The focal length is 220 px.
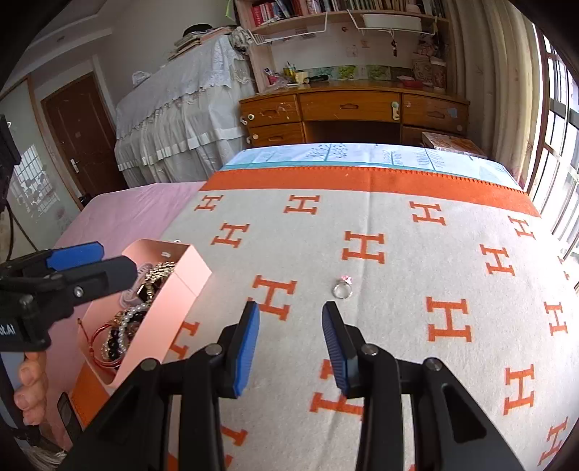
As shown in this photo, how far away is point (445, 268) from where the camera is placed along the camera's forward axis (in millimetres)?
189

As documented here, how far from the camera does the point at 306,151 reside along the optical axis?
44.2 cm

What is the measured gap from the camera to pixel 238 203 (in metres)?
0.344

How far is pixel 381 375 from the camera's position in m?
0.061

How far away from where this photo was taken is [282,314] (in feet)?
0.649

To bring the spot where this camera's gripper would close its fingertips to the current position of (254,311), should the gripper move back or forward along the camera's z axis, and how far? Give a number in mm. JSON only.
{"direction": "back", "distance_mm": 22}

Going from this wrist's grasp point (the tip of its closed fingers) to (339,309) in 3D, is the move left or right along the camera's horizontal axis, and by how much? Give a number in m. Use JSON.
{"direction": "right", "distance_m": 0.043}

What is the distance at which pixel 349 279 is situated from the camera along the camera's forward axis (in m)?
0.206

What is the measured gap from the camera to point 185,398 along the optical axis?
50mm

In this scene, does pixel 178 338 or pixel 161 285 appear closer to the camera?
pixel 178 338

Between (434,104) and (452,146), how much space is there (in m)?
0.286

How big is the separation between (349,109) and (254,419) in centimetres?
111.8

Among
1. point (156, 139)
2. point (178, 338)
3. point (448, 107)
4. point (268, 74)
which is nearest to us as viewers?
point (178, 338)

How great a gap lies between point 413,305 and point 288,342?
0.382ft

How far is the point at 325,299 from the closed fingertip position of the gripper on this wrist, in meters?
0.078

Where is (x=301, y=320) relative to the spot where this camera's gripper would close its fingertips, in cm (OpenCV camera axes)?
(0.9, 2.6, 6.1)

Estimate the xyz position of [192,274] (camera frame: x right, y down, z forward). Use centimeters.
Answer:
(-10.5, 2.6, 22.1)

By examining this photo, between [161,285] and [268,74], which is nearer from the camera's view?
[161,285]

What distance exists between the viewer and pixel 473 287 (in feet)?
0.539

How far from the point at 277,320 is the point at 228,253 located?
0.116m

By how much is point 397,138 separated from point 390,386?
1.223 meters

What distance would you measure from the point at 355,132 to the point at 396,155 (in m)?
0.848

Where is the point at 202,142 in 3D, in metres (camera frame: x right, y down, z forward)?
(-0.535, -0.654, 1.167)

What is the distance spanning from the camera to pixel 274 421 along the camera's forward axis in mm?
132

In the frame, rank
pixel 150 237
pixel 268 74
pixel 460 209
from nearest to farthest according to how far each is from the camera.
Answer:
pixel 460 209
pixel 150 237
pixel 268 74

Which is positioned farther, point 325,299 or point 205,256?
point 205,256

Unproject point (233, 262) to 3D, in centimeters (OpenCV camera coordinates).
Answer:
(-6.7, 1.5, 25.6)
